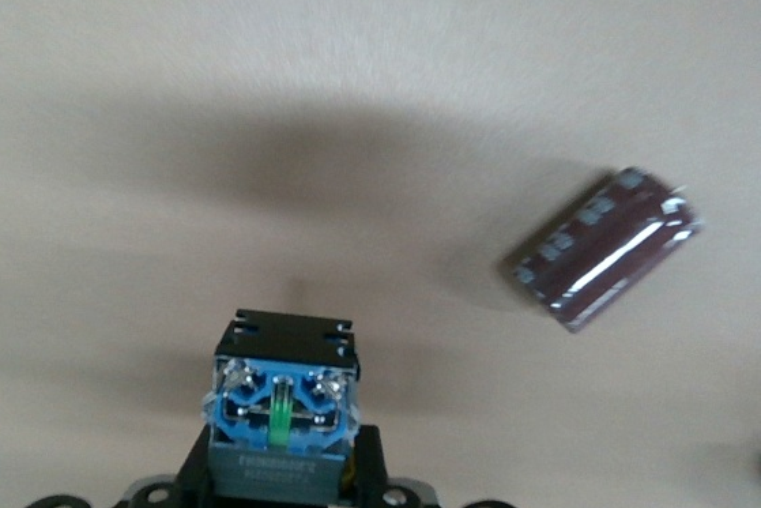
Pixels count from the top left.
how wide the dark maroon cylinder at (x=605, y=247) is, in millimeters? 34 mm
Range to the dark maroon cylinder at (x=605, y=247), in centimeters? 16.5 cm
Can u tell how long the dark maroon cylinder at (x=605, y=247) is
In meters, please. 0.054 m
